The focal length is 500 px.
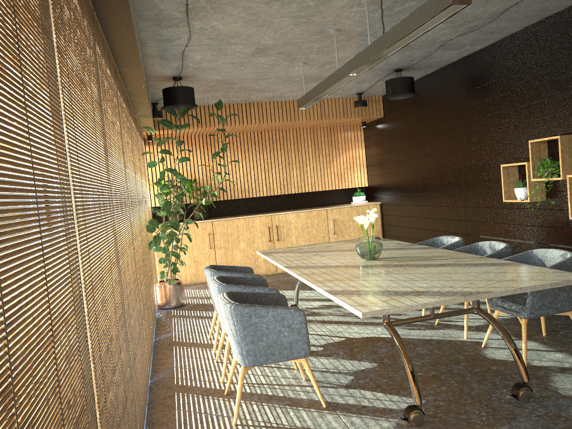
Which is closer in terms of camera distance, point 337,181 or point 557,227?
point 557,227

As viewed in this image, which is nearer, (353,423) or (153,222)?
(353,423)

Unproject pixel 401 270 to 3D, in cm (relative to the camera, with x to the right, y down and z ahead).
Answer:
(106, 51, 456)

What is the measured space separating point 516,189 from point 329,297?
3.68 m

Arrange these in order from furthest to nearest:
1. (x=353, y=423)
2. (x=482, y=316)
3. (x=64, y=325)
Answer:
(x=482, y=316), (x=353, y=423), (x=64, y=325)

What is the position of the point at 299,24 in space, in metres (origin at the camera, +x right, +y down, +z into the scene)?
(0.14, -2.02, 5.26)

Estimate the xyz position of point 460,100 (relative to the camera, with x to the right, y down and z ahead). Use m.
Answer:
(2.69, -1.77, 7.66)

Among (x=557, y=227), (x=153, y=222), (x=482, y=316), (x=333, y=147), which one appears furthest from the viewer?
(x=333, y=147)

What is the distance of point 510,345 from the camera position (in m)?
3.86

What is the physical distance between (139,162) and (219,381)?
3.85m

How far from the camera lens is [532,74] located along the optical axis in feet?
20.1

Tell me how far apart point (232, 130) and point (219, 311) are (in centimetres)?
611

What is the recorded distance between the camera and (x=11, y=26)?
132 cm

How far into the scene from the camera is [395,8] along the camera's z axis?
5.04 m

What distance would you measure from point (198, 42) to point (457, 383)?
4.38 metres

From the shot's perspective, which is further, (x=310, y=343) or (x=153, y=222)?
(x=153, y=222)

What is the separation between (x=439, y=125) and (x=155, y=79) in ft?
15.2

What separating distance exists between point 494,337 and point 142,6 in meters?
4.78

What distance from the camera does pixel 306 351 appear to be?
393cm

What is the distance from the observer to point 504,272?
13.3ft

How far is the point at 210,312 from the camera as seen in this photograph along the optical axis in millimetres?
7530

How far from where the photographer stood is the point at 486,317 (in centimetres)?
409

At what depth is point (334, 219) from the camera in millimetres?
10683
